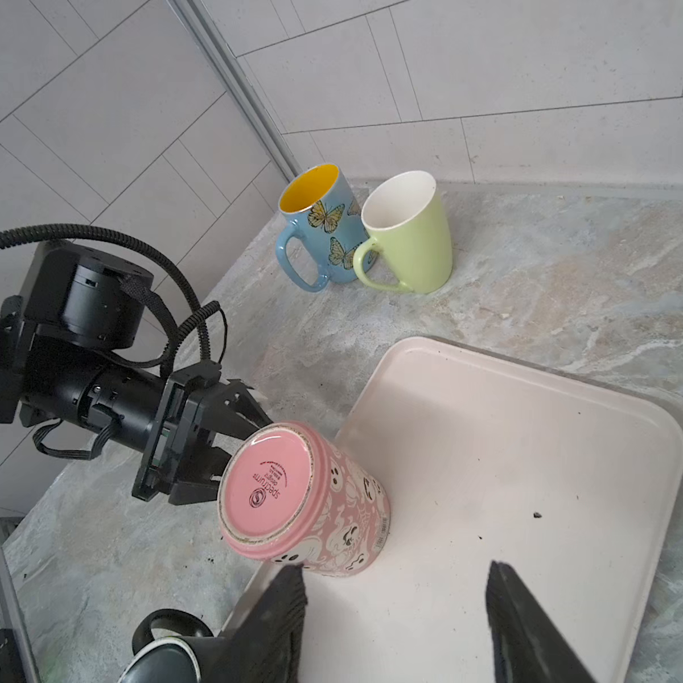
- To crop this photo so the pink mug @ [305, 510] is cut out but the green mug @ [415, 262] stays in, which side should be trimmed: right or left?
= left
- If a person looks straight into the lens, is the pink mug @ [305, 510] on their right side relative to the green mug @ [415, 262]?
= yes
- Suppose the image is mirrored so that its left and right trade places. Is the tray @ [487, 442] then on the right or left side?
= left
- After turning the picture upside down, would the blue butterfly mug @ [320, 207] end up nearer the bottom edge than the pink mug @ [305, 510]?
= yes
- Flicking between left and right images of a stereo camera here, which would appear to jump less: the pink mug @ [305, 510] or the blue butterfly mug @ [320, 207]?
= the blue butterfly mug
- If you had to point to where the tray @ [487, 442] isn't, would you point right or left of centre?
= left
